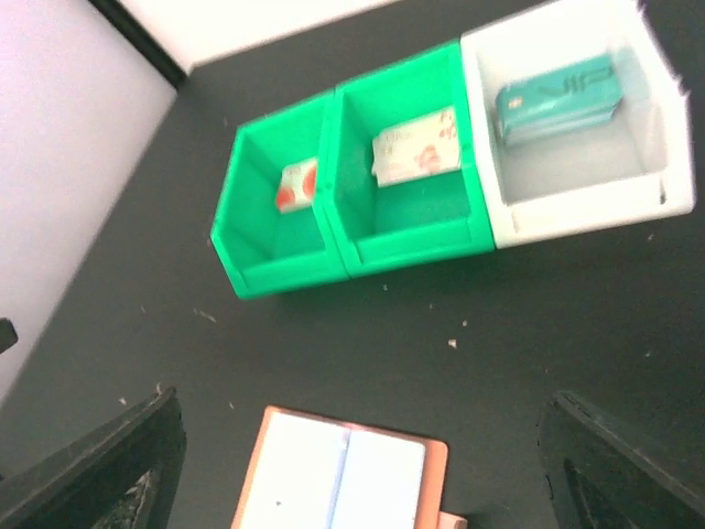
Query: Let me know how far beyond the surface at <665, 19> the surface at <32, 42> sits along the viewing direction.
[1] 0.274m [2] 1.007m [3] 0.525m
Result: [1] 0.274m
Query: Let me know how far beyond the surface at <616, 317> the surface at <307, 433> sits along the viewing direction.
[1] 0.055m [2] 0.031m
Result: [1] 0.055m
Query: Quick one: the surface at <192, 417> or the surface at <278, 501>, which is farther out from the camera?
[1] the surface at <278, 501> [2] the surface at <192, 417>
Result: [2] the surface at <192, 417>
